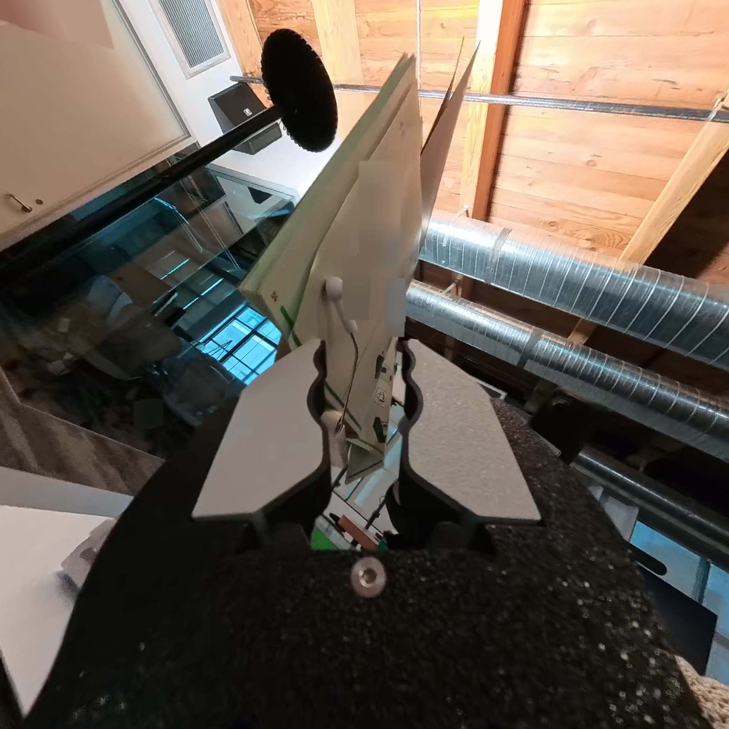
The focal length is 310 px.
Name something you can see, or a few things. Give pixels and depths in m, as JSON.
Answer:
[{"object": "black pole", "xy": [204, 158], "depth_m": 1.118}, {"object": "instruction booklet", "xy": [307, 236], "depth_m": 0.118}]

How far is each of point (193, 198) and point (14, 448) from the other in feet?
9.19

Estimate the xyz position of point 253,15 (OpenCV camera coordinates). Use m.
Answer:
(-1.009, -3.184, 2.789)

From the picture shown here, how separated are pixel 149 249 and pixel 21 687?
388.2cm

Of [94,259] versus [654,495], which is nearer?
[94,259]

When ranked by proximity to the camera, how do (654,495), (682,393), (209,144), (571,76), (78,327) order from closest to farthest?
(209,144) < (571,76) < (682,393) < (78,327) < (654,495)

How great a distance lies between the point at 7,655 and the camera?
127mm

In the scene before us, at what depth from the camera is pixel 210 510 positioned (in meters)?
0.06

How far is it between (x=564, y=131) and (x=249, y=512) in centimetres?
291.1

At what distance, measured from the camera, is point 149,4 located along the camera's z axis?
7.657 feet

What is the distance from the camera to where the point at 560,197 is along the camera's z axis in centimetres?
236.2

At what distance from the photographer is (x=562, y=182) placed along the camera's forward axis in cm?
228.3

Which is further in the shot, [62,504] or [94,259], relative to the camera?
[94,259]

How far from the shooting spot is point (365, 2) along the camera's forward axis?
2.22 m

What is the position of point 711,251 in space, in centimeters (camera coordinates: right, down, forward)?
(229.8, -75.0, 202.4)

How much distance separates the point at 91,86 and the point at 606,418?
5706 mm

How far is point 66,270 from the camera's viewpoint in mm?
2737

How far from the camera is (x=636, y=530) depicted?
11.977ft
